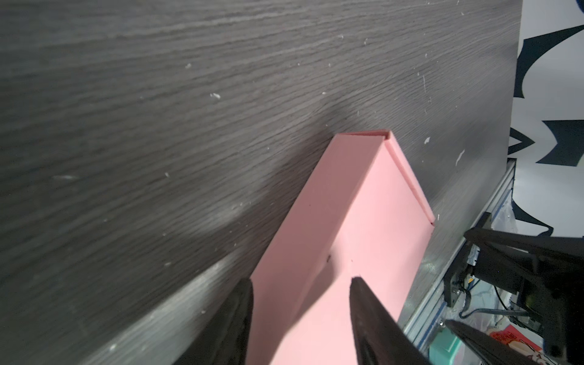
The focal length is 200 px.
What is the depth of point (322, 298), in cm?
8.9
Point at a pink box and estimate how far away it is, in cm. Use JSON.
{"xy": [357, 226], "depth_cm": 9.9}
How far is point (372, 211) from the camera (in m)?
0.105
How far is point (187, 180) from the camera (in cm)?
9.4
